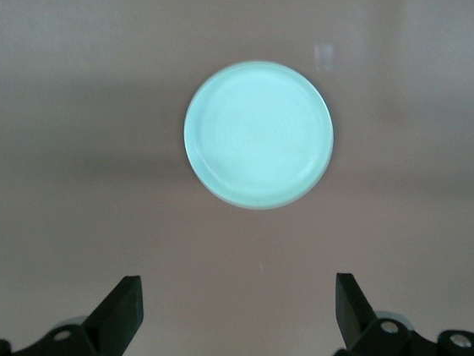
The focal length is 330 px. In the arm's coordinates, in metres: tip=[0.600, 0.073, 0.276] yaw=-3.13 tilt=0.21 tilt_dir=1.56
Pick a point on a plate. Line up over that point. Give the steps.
Plate: pixel (259, 131)
Going straight down, the gripper lands at: (254, 141)
Error right in the image ≈ 0.007 m
Error up in the image ≈ 0.013 m
Image right, in the arm's axes = (cos(yaw), sin(yaw)) = (cos(-3.13), sin(-3.13)) = (-1.000, -0.012)
Image up, in the arm's axes = (-sin(yaw), cos(yaw)) = (0.012, -1.000)
Move = error right · image right + error up · image up = 0.007 · (-1.000, -0.012) + 0.013 · (0.012, -1.000) = (-0.007, -0.013) m
Target = tip + move = (0.600, 0.073) + (-0.007, -0.013) = (0.593, 0.060) m
Distance to move = √((-0.007)² + (-0.013)²) = 0.015 m
Lined up already (within 0.02 m)? 0.015 < 0.02, so yes
